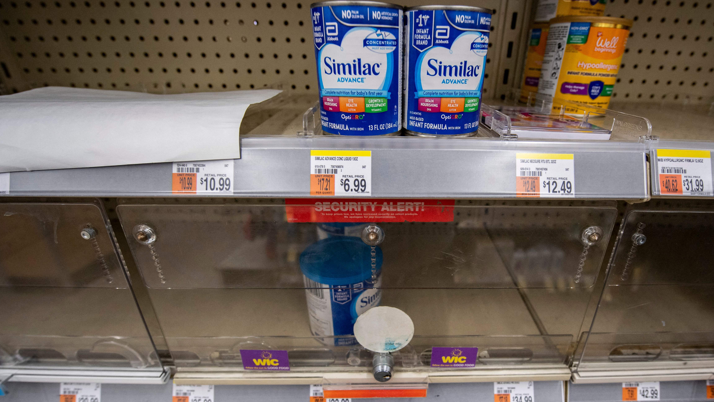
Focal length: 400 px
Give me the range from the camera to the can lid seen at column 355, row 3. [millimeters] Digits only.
323
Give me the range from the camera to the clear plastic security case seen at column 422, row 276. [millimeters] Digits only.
471
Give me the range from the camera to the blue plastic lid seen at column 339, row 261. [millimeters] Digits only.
461
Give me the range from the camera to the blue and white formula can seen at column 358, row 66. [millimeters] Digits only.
341
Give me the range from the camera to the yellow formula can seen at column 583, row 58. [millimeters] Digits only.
442
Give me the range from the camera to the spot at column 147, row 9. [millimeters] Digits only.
554
